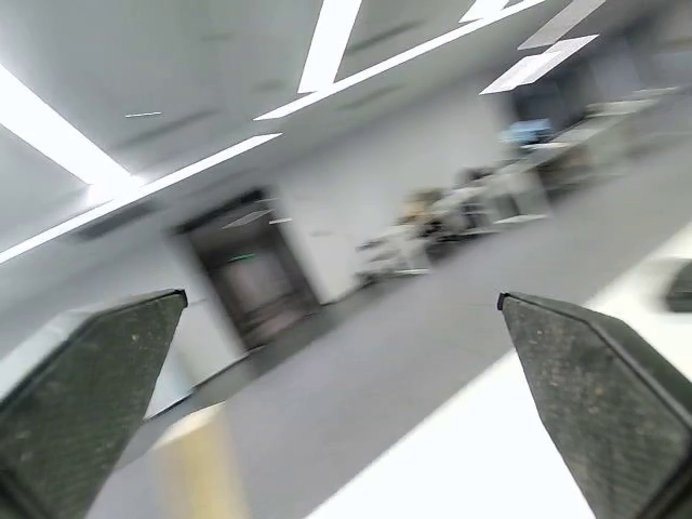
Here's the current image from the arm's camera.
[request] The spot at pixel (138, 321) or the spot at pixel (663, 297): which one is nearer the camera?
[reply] spot at pixel (138, 321)
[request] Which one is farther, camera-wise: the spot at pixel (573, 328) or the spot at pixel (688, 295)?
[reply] spot at pixel (688, 295)
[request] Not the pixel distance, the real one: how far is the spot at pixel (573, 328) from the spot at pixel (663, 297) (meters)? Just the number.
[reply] 0.458
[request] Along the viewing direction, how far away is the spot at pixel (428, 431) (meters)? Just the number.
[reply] 0.401
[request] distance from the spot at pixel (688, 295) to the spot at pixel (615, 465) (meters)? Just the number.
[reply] 0.455
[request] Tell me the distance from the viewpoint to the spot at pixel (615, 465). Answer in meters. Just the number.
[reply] 0.055
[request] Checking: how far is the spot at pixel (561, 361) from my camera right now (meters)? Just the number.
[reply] 0.070
